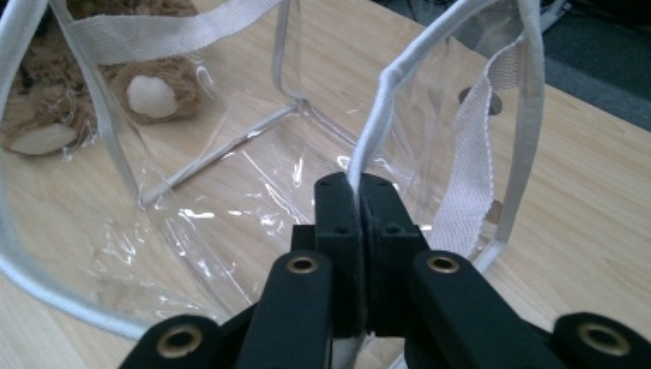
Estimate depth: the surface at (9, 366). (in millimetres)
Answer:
252 millimetres
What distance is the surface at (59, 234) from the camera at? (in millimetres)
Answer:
306 millimetres
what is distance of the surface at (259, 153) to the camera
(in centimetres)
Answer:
37 centimetres
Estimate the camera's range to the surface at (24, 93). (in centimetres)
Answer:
33 centimetres
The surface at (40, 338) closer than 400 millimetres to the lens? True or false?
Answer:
true
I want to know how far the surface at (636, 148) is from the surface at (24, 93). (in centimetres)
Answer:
61 centimetres
